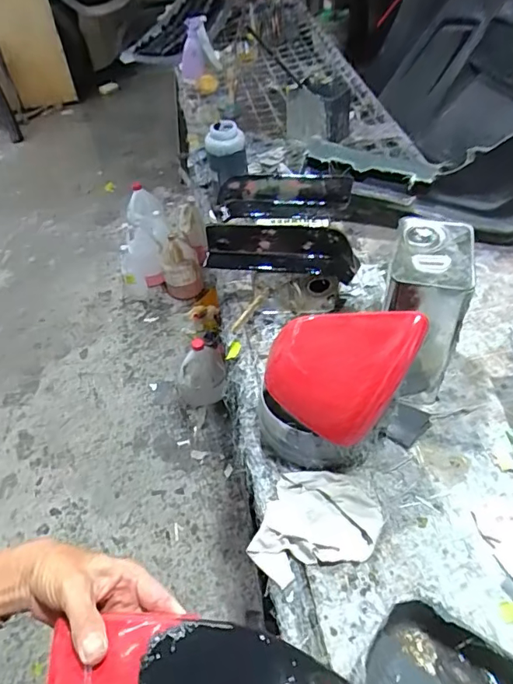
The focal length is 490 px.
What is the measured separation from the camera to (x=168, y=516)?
143.8cm

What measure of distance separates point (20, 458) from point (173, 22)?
5.609 feet

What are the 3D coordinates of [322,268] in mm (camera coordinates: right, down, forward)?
(120, -132, 888)

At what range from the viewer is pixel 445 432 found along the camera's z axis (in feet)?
2.433

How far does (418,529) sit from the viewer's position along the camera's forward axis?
64.4 cm

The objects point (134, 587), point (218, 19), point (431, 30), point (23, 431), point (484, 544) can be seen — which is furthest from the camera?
point (431, 30)

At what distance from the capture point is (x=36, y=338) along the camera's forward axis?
198.1cm

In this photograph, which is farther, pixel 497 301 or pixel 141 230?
pixel 141 230

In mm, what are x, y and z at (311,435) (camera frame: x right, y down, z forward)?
(71, 121, 638)

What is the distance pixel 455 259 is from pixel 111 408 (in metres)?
1.329

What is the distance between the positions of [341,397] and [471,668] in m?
0.305

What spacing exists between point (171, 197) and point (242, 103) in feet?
3.618

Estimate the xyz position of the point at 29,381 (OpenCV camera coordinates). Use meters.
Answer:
(-0.826, 0.143, 1.797)

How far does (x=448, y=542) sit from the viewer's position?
631 mm

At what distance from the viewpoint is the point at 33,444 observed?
162.7 centimetres

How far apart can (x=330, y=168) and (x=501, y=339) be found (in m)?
0.521

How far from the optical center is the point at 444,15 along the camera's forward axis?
2048 millimetres

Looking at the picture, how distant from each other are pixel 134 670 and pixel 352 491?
41.5 cm

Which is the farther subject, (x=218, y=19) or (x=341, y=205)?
(x=218, y=19)

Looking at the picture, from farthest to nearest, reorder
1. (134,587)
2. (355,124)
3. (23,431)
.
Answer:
(23,431)
(355,124)
(134,587)

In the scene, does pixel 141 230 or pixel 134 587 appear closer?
pixel 134 587

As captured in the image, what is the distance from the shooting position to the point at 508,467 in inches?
27.39

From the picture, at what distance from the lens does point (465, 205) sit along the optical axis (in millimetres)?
1024
